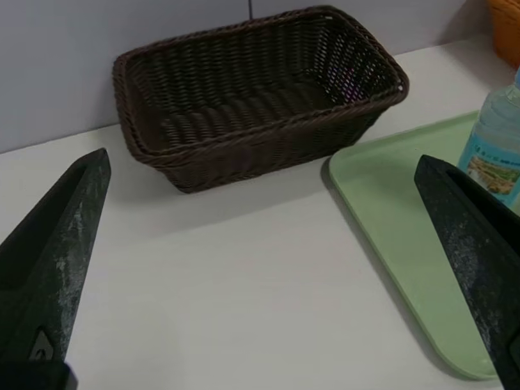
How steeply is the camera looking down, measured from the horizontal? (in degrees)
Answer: 51
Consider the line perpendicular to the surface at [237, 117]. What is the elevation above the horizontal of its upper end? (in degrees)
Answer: 89
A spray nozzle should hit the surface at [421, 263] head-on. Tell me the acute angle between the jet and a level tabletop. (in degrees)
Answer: 89
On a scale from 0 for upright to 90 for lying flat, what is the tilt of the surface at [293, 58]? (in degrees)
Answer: 10
